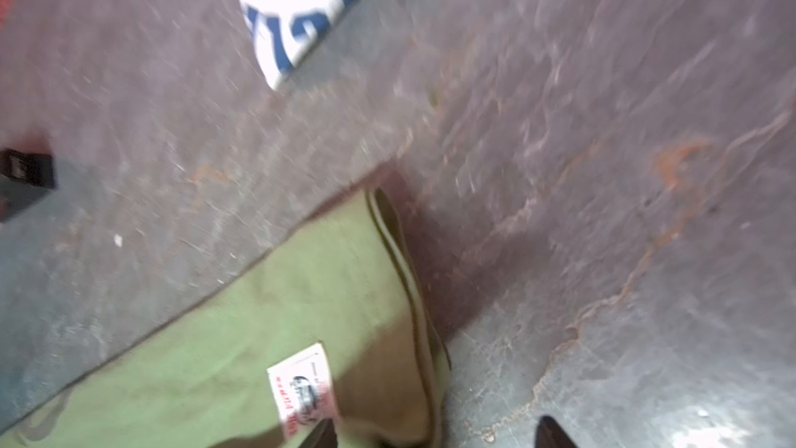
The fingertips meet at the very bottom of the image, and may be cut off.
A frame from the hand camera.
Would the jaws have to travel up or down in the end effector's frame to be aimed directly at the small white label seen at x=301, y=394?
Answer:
down
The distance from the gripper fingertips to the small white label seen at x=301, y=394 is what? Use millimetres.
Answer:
about 109mm
